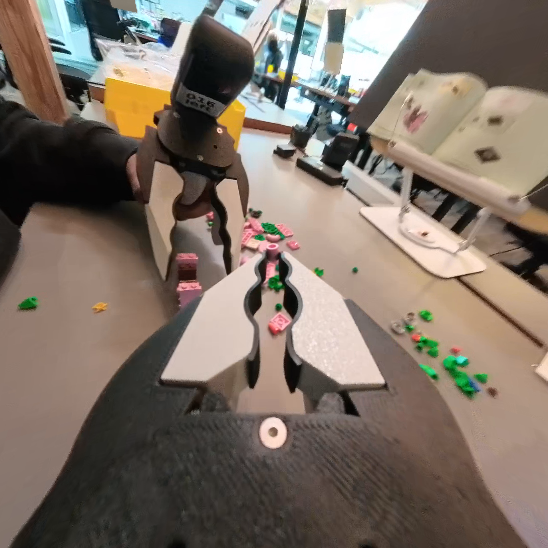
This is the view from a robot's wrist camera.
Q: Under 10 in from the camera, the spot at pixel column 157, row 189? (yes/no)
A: Yes.
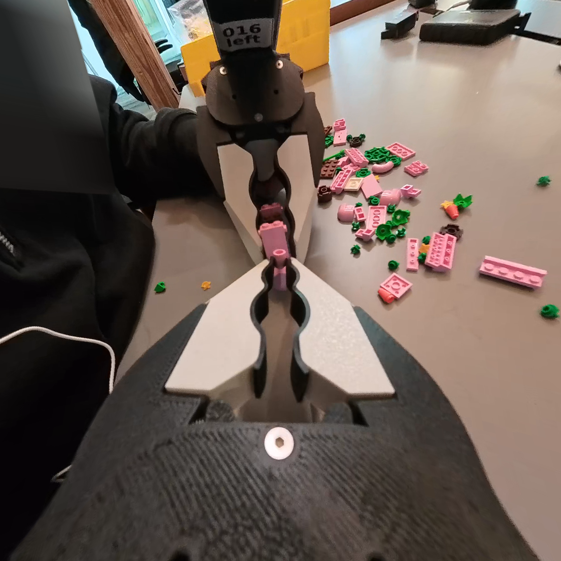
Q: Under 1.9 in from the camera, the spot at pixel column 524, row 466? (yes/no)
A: No.
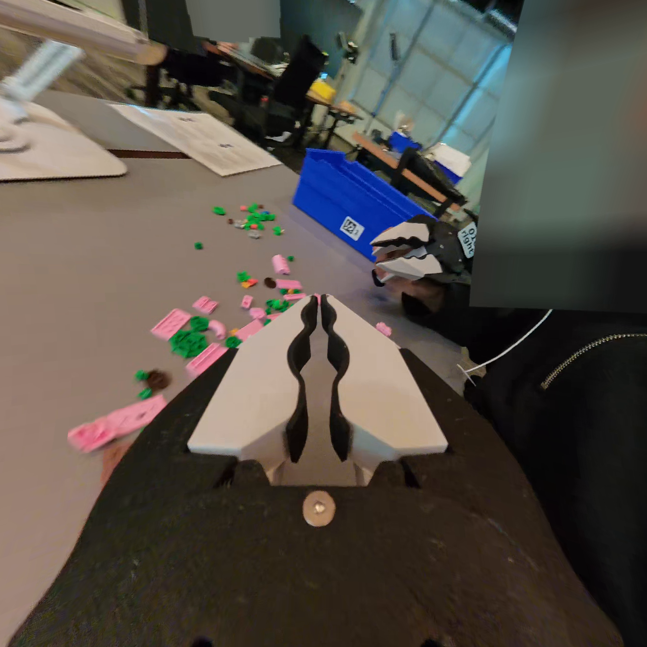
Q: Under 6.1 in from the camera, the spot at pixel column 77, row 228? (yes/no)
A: No.
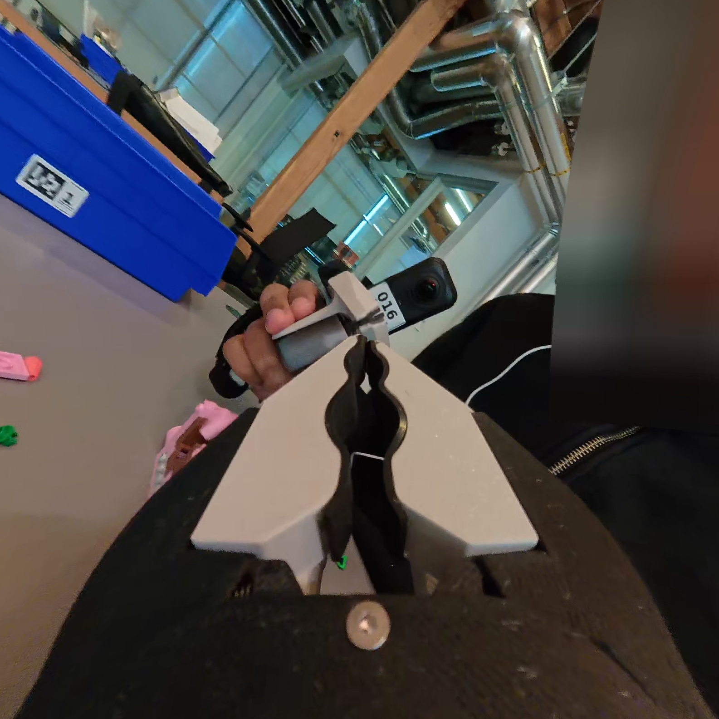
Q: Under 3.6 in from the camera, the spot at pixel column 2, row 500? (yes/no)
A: No.
